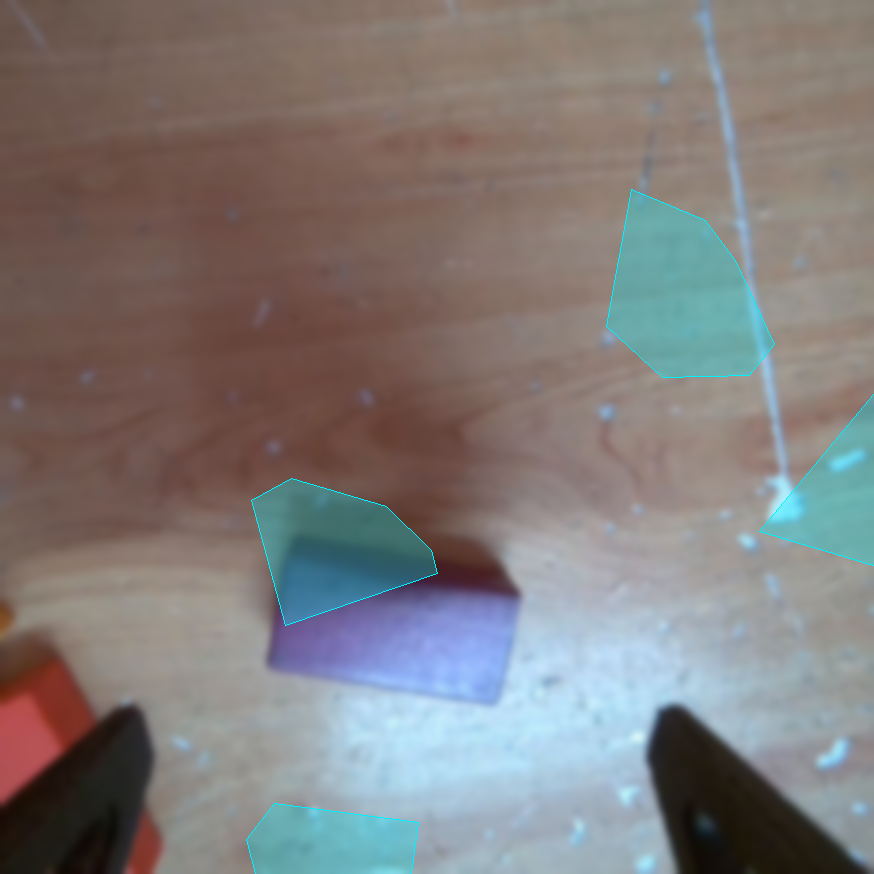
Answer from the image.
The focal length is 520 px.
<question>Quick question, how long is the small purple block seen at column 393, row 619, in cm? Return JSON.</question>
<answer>{"estimate_cm": 5.9}</answer>
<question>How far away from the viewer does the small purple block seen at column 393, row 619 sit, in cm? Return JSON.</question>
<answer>{"estimate_cm": 12.6}</answer>
